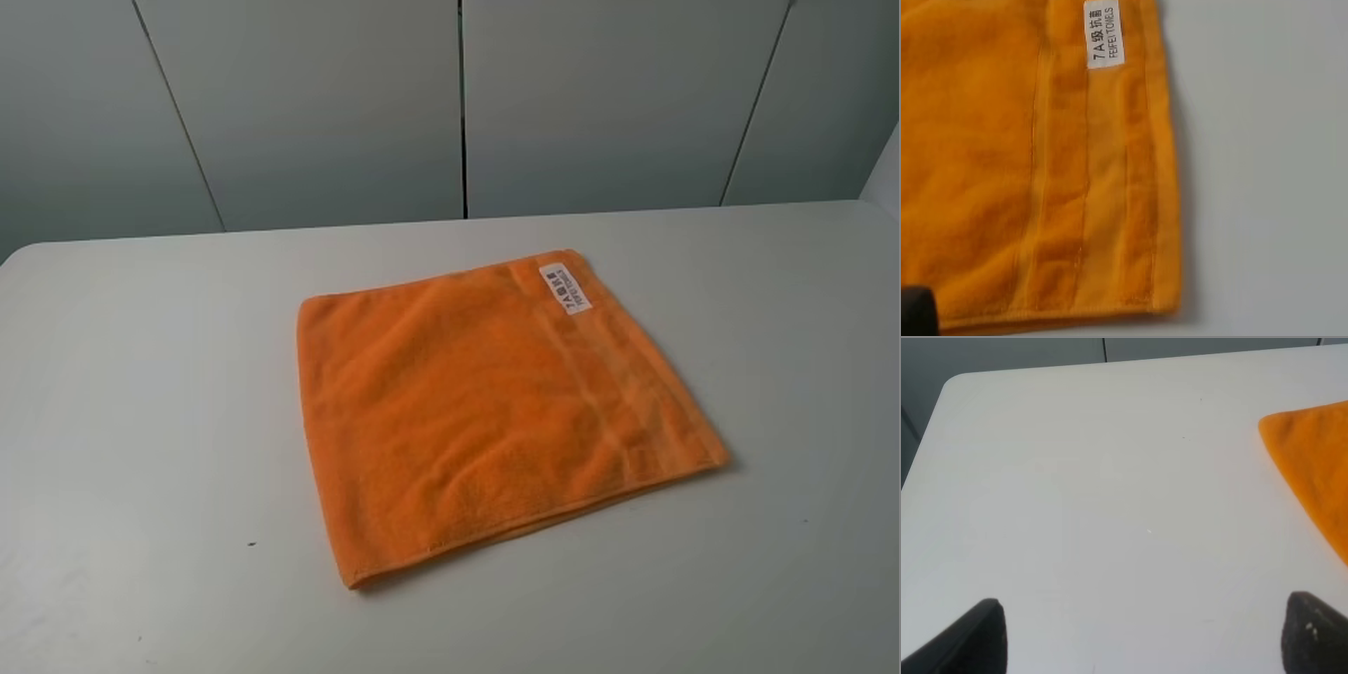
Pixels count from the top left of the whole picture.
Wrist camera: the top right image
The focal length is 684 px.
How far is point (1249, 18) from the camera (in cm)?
54.1
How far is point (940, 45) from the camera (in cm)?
50.8
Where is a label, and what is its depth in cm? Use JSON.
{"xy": [1102, 32], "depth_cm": 52.2}
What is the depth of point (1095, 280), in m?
0.392
